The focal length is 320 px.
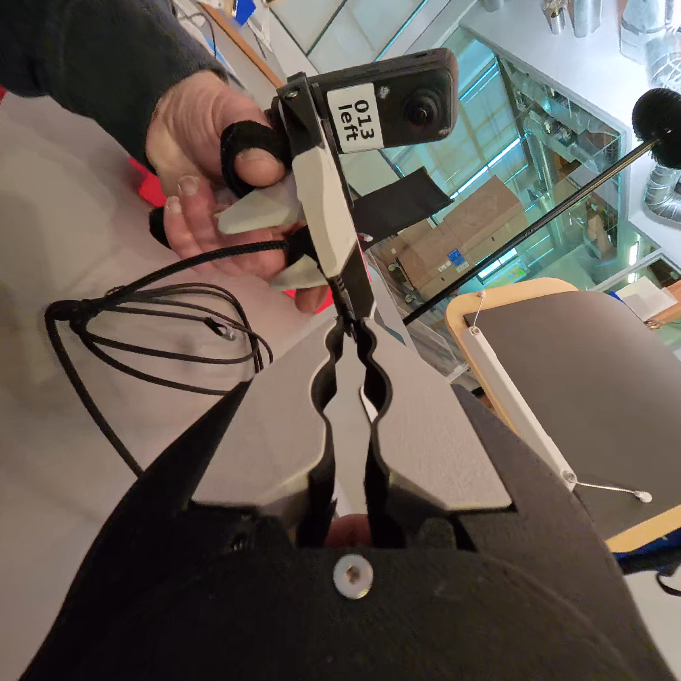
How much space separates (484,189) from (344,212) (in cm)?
440.9

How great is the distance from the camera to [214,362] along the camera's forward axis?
28.8 centimetres

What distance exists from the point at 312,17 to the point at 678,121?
14.205ft

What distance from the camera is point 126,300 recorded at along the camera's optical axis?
0.269m

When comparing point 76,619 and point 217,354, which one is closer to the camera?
point 76,619

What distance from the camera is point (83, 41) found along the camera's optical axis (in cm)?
19.3

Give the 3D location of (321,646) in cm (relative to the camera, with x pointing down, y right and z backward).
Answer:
(4.0, -0.3, -4.1)

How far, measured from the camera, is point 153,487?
0.066m

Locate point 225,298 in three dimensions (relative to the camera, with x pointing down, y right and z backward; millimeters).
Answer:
(-45, -128, -366)

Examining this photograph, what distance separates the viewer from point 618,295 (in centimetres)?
148.4

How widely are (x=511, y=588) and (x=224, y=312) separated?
35.0cm

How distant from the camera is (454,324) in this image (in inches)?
17.52

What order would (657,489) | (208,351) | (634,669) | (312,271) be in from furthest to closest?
(657,489) > (208,351) > (312,271) > (634,669)

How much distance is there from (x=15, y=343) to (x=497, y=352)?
44.7cm

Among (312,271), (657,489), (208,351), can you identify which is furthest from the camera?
(657,489)

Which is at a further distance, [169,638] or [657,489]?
[657,489]

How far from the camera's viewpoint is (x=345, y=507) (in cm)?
31.4

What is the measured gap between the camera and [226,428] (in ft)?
0.261

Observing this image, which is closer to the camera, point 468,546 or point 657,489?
point 468,546

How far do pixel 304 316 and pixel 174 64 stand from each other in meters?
0.314

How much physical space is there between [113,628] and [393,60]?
26.4 cm

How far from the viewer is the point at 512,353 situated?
411mm

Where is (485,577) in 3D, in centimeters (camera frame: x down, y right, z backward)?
(3.6, 2.2, -4.7)
